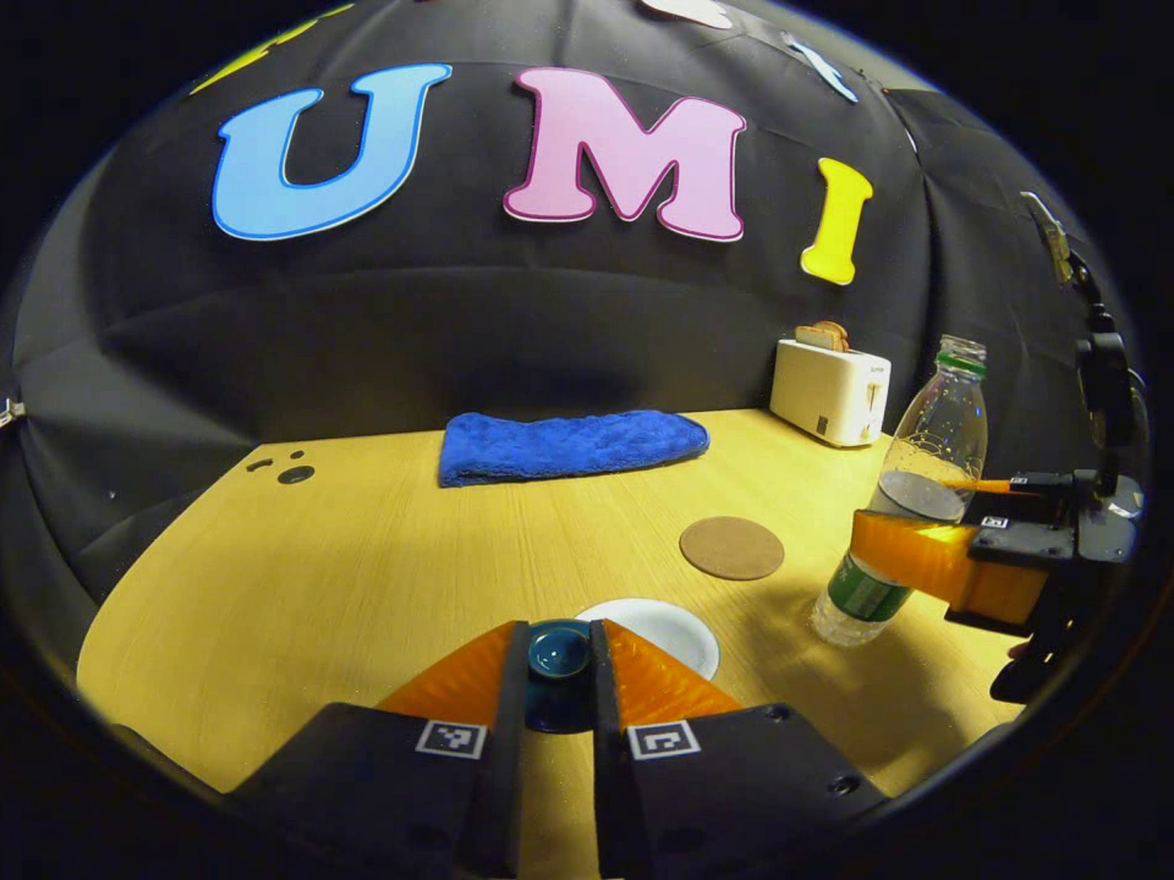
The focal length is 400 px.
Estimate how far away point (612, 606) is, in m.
0.20
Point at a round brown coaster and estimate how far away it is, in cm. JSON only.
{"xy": [733, 548], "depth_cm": 31.9}
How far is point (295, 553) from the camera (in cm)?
30.0
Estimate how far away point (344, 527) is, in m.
0.35
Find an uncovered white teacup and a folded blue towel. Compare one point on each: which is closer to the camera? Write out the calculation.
Uncovered white teacup: at (560, 653), depth ~ 11.8 cm
Folded blue towel: at (569, 446), depth ~ 53.2 cm
Comparison: 11.8 < 53.2
Closer: uncovered white teacup
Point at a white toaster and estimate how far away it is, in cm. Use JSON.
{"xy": [829, 389], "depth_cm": 51.3}
